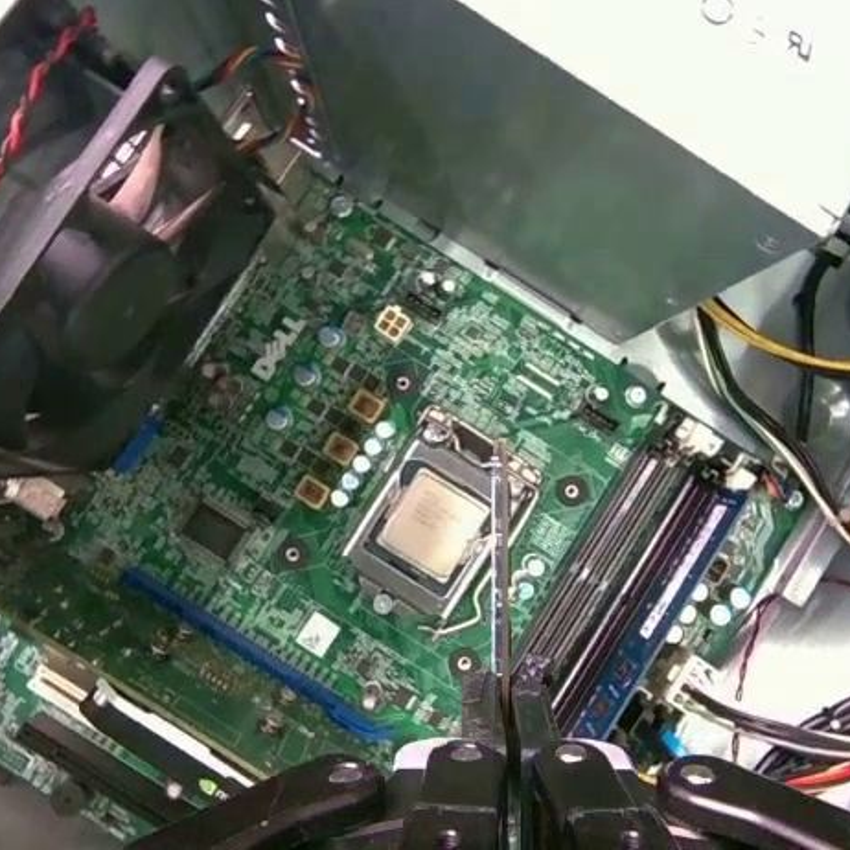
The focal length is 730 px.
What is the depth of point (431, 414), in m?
0.27
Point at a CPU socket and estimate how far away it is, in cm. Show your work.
Pixel: (418, 547)
Edges: (393, 597), (486, 436)
Apparent size = √((486 − 393)² + (597 − 436)²) = 186 px
Physical size ≈ 6.8 cm
Depth = focal length × physical size ÷ apparent size = 730 × 6.8 ÷ 186 = 26.7 cm
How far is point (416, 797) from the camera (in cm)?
10.1
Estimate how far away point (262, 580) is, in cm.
26.8
